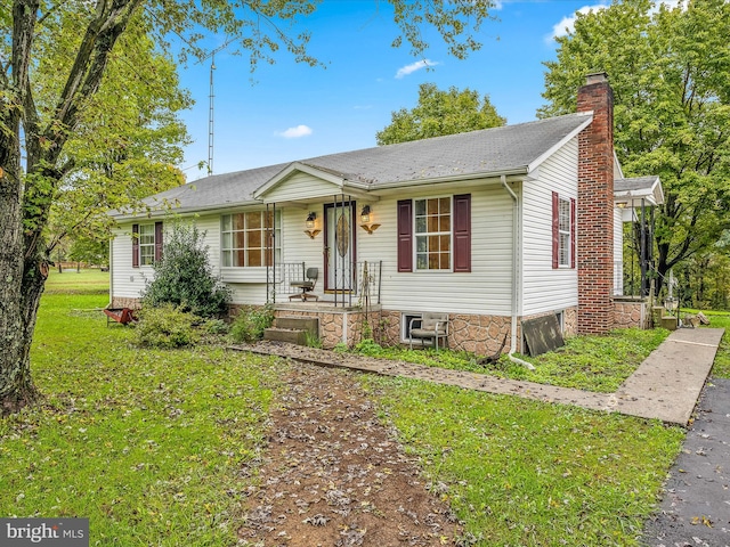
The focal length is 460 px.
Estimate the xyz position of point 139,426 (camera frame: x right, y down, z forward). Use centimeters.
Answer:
(-240, 163, 489)

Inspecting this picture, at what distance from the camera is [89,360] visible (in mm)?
8141

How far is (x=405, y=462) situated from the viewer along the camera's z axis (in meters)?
4.11

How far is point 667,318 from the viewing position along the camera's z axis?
37.5 feet

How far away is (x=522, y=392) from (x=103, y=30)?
693cm

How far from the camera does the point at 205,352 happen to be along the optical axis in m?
8.91

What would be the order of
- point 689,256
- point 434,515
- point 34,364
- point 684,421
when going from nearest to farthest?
point 434,515
point 684,421
point 34,364
point 689,256

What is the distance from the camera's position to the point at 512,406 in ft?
18.4

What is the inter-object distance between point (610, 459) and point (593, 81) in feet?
31.5

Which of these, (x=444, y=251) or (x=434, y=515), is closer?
(x=434, y=515)

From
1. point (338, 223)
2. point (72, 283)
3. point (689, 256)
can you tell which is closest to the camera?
point (338, 223)

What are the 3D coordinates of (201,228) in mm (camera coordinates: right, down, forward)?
(-4695, -1292, 13180)

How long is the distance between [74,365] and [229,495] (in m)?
5.74

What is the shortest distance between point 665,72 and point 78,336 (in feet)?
72.0

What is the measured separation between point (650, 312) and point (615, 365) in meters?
4.75

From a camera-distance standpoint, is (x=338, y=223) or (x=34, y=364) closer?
(x=34, y=364)

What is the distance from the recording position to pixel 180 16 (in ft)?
23.3

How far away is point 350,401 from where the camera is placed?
5.89 meters

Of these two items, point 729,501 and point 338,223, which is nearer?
point 729,501

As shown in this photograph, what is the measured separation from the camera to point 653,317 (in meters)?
11.7

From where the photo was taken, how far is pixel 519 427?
4.89 m

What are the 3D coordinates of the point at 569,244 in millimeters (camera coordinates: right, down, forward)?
(4728, -672, 10609)

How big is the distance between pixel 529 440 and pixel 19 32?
6892 mm
